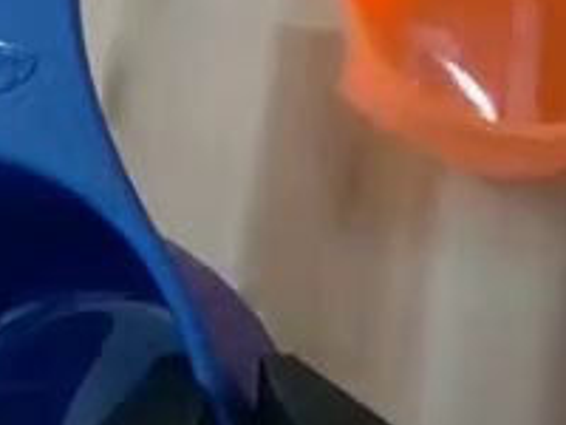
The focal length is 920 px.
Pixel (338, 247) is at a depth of 0.23 m.
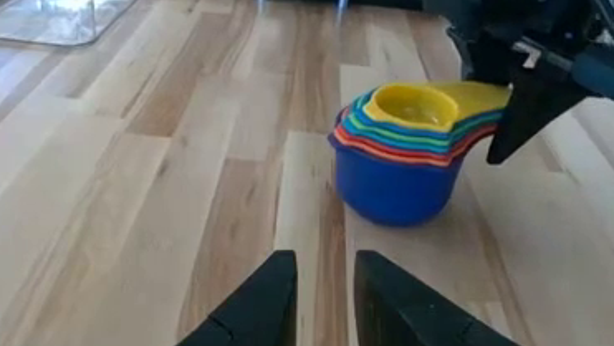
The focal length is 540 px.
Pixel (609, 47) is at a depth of 0.29 m.
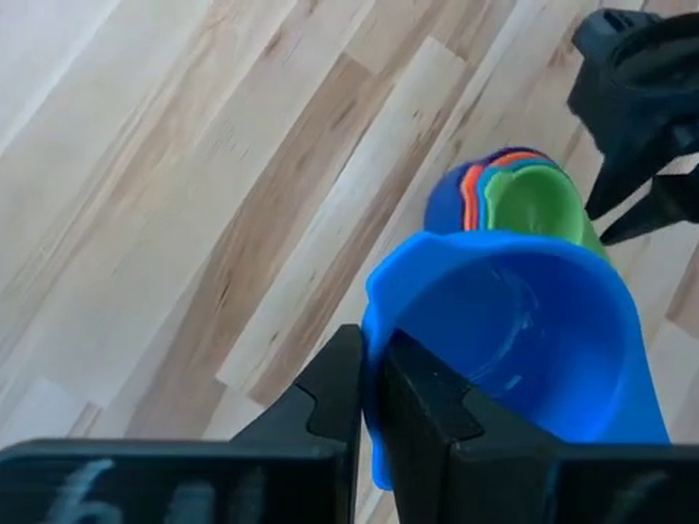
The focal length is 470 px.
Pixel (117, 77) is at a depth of 0.29 m.
